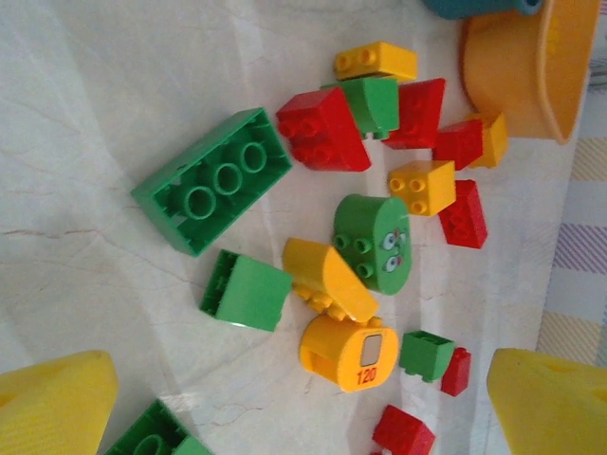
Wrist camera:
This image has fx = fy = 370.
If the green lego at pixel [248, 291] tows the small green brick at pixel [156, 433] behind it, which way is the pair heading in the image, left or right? Right.
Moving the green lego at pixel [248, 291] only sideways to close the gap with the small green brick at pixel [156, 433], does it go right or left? Left.
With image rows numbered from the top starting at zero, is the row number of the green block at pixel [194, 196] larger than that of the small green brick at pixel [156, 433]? No.
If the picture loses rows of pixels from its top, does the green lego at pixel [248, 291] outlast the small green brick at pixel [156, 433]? No.
